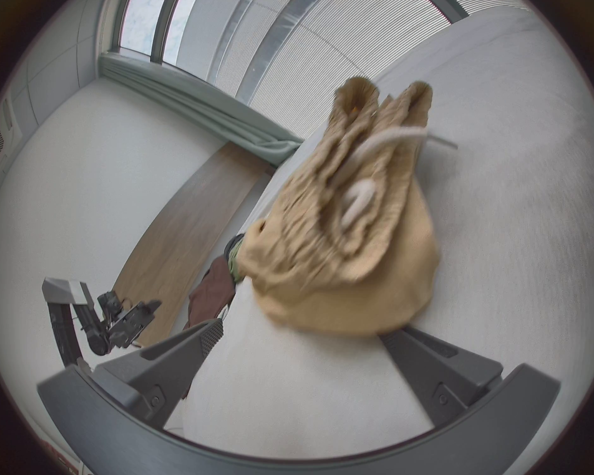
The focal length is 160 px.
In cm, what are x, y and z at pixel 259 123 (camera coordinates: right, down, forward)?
(-25.8, -78.7, 98.1)

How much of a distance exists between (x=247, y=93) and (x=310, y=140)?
2.152ft

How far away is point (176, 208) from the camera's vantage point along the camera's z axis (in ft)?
2.75

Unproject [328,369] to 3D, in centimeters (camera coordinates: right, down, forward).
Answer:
(1.9, 7.8, 8.0)

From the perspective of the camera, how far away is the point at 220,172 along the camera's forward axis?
3.425 ft

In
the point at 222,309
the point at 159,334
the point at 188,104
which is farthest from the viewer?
the point at 188,104

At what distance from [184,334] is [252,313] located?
0.544ft

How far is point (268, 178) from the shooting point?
1.24 m

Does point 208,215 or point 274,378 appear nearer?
point 274,378

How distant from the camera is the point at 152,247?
0.71m

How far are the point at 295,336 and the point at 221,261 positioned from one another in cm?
42.2

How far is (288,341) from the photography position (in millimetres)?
124

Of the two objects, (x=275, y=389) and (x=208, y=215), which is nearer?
(x=275, y=389)

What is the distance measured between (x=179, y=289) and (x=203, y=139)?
1.09 m

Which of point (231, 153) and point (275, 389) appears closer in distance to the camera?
point (275, 389)

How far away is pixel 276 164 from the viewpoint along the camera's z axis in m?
1.21

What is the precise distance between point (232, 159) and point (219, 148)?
0.16 meters

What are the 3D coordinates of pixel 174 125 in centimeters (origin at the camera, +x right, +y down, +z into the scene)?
(-96.0, -88.4, 94.0)

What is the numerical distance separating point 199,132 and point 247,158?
1.499 ft

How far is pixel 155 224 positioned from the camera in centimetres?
75.2

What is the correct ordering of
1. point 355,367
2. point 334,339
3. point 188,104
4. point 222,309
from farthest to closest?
point 188,104
point 222,309
point 334,339
point 355,367

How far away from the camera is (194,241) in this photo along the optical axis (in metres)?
0.84

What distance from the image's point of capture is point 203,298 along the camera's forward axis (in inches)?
15.56
